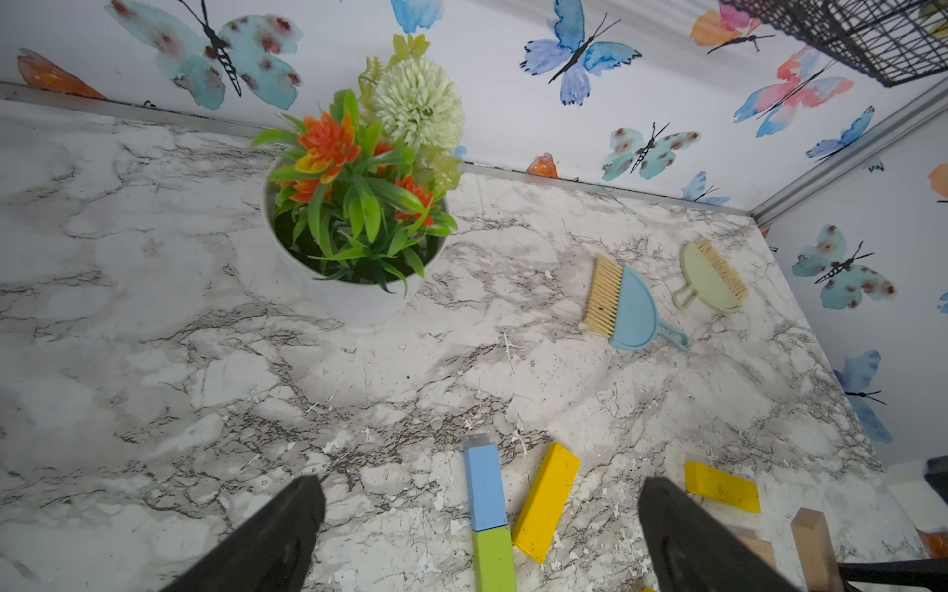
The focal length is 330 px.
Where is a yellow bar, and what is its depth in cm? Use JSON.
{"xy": [544, 506], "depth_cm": 29.8}
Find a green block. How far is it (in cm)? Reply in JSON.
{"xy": [495, 574], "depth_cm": 26.6}
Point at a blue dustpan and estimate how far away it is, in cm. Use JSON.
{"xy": [640, 323], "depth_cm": 44.0}
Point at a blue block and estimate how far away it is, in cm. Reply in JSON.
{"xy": [482, 459], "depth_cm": 29.8}
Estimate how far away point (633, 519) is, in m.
0.338
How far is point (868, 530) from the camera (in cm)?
43.6
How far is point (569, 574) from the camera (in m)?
0.299
